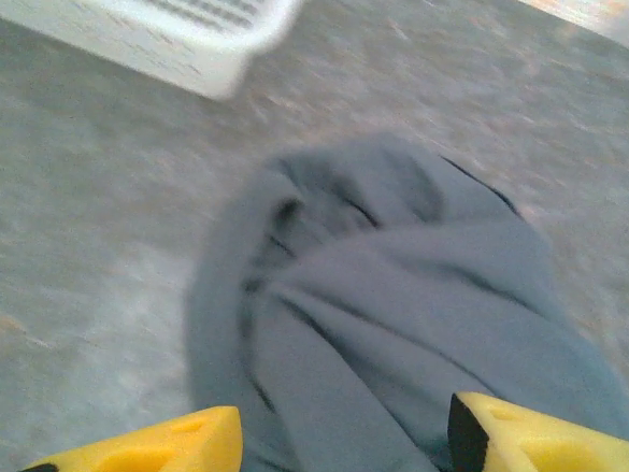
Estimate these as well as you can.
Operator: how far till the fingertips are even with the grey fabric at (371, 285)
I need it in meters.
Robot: 0.148 meters
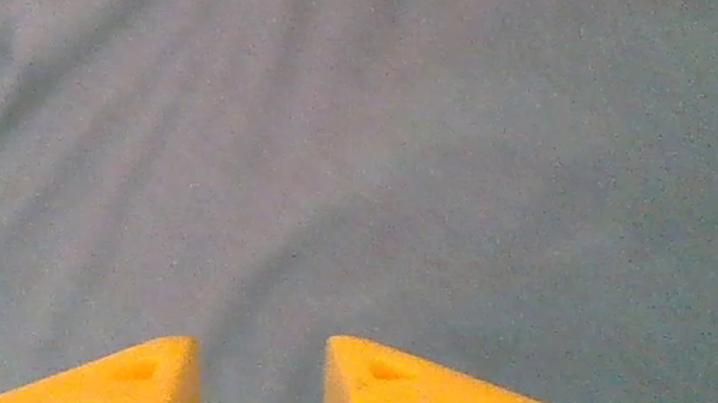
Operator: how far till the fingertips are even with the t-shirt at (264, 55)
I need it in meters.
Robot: 0.171 meters
